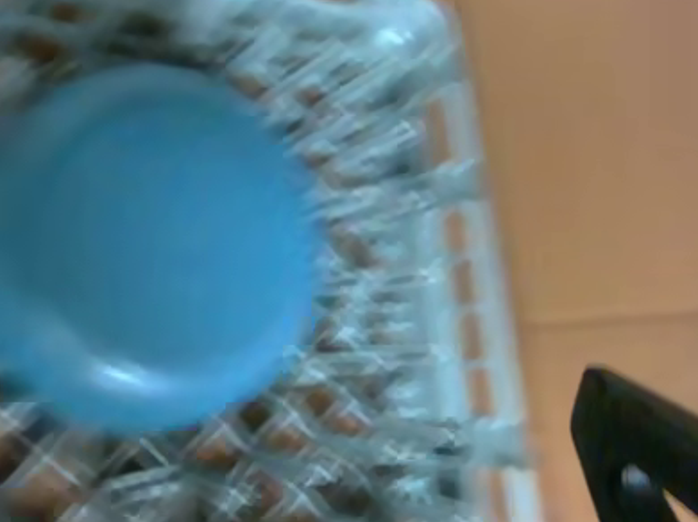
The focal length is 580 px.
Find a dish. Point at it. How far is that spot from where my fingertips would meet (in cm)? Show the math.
Where the fingertips would meet: pixel (276, 419), depth ≈ 9.5 cm
Dish: pixel (142, 247), depth ≈ 27.6 cm
Forward = object depth - fingertip depth = 27.6 - 9.5 = 18.1 cm
Right of the fingertips ≈ -6.4 cm
Down from the fingertips ≈ -1.5 cm
Total distance = √(forward² + right² + down²) = √(18.1² + (-6.4)² + (-1.5)²) = 19.3 cm
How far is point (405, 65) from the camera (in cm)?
46.8
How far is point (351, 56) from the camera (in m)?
0.456
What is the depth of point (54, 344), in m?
0.251
